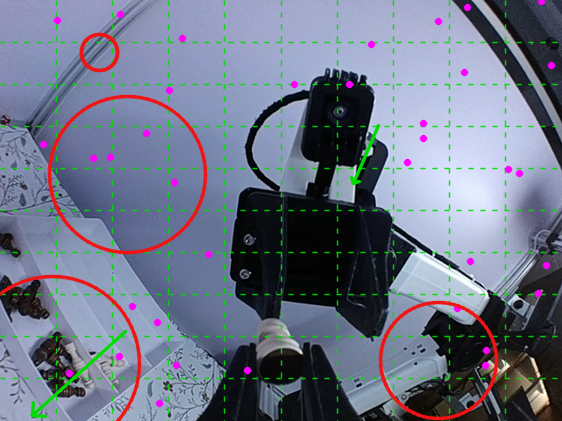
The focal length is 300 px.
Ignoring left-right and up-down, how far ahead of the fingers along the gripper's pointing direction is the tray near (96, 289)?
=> 9.2 inches
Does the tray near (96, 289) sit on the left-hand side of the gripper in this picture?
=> yes
